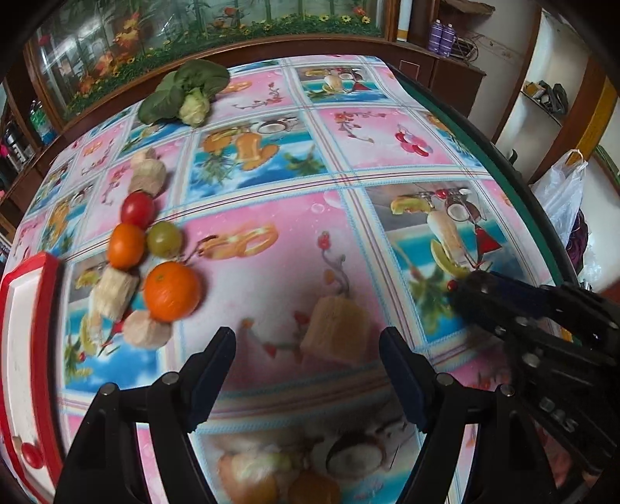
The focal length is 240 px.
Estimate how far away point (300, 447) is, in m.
0.100
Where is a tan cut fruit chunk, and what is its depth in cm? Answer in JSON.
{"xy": [336, 334], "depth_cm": 12.8}
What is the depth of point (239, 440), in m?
0.101
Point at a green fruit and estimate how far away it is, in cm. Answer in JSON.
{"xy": [164, 237], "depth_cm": 13.6}
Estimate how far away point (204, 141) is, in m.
0.220
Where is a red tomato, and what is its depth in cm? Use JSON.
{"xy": [136, 209], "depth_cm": 14.6}
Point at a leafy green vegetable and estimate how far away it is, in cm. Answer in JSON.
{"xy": [183, 92], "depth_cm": 20.4}
